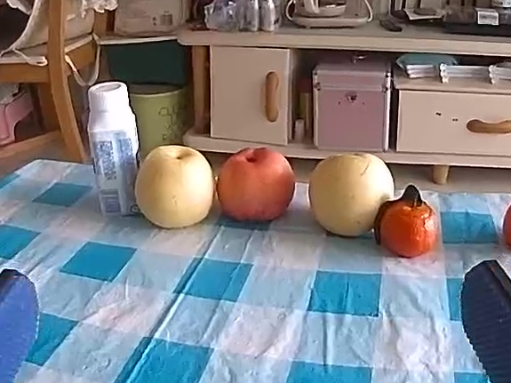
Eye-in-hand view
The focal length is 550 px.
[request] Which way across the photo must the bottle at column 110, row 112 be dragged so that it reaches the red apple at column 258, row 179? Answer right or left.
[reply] right
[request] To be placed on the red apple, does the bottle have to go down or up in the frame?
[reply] down
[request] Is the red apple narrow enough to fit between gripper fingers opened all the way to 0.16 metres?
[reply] yep
